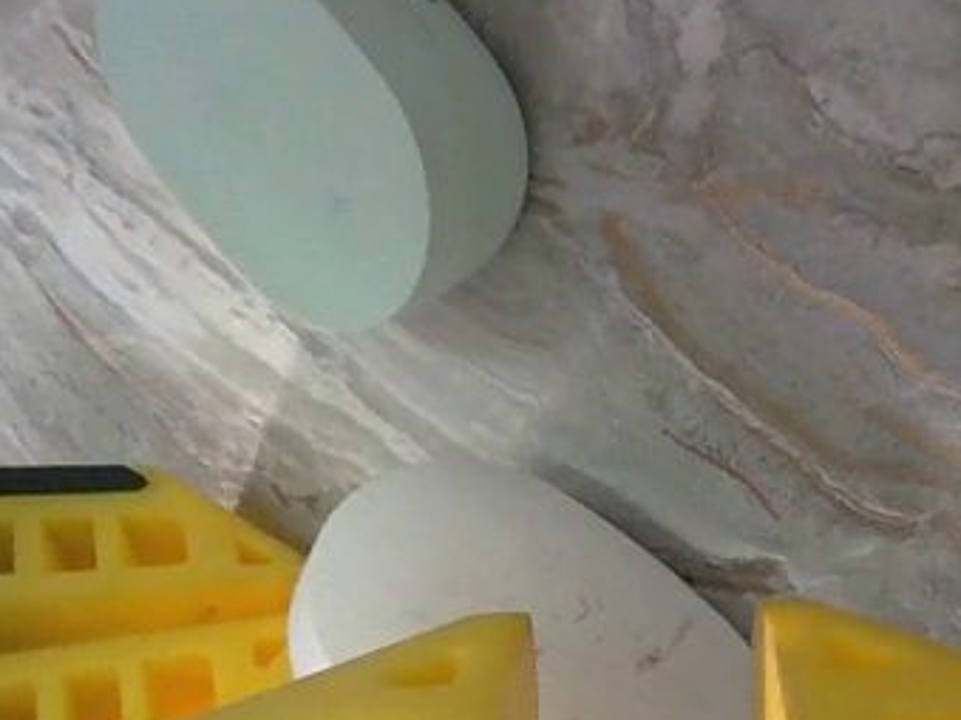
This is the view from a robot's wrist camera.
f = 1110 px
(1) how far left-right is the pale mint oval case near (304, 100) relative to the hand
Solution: Roughly 1.5 in left for the pale mint oval case near (304, 100).
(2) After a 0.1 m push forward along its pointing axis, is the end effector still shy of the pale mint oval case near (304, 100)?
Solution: no
